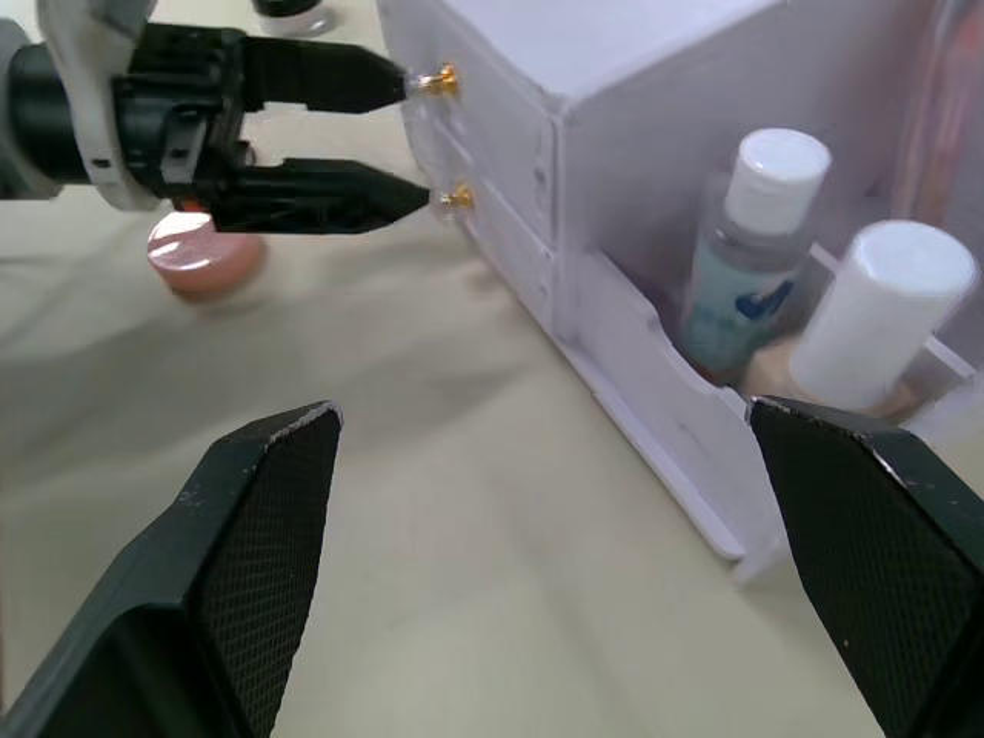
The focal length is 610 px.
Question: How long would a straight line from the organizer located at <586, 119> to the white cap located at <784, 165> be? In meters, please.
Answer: 0.054

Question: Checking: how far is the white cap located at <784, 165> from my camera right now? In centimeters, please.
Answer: 14.9

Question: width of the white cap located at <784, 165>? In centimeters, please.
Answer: 2.2

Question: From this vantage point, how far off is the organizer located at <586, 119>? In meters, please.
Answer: 0.168

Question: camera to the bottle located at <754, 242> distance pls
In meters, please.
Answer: 0.164

